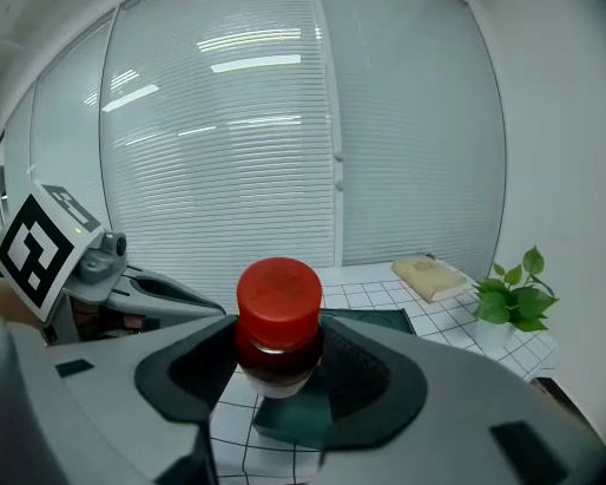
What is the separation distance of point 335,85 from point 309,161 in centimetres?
31.4

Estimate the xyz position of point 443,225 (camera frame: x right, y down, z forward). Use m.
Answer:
(0.696, -0.071, 0.774)

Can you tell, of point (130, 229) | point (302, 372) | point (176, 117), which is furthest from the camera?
point (130, 229)

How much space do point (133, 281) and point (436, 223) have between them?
40.63 inches

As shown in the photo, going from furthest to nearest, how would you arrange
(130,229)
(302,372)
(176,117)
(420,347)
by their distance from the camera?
(130,229)
(176,117)
(302,372)
(420,347)

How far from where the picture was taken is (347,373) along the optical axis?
0.252 ft

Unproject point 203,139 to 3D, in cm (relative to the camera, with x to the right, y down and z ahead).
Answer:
(-38.3, -40.3, 56.3)

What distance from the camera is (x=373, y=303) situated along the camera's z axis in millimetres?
508

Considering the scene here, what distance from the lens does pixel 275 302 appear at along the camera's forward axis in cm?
7.4

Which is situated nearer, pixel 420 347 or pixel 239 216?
pixel 420 347

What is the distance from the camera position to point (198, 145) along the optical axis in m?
0.568

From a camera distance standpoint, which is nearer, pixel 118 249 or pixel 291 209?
pixel 118 249

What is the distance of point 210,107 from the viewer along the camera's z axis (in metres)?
0.524

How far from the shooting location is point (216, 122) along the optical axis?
547mm

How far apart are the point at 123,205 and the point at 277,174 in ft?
2.568

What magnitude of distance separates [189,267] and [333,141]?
0.822m

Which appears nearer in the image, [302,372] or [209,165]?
[302,372]

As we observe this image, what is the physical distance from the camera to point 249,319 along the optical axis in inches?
2.87

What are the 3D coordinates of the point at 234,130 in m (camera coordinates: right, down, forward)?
(-0.254, -0.427, 0.567)

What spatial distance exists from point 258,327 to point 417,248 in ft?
3.023

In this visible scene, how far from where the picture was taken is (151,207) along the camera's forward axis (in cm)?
62.0

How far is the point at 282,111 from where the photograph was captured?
564 millimetres

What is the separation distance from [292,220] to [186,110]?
2.086ft
